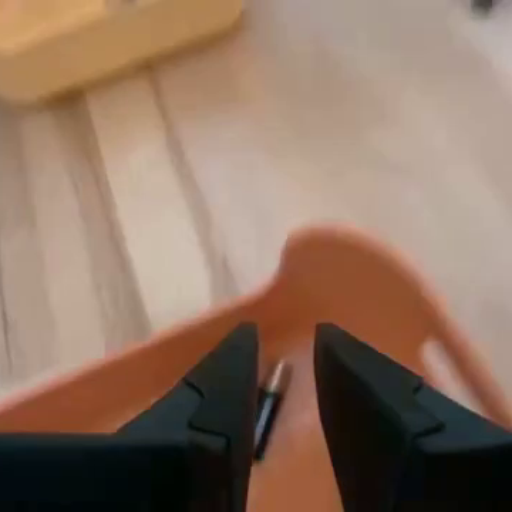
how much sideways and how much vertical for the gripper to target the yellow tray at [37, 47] Move the gripper 13 cm to the left and 7 cm up.
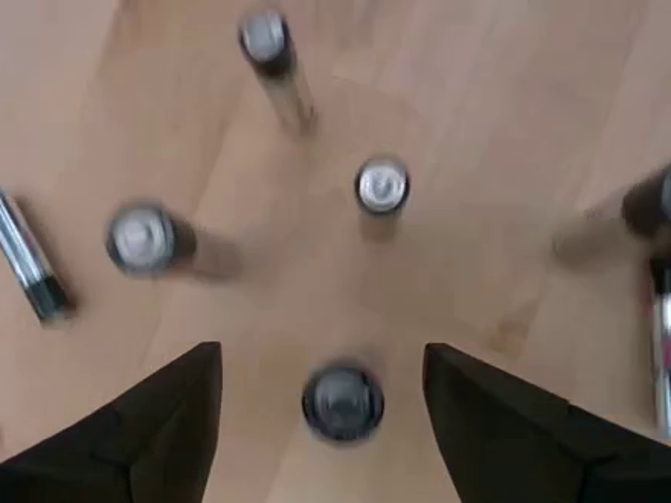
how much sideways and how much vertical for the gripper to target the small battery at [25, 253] Move the gripper 9 cm to the left and 1 cm up.
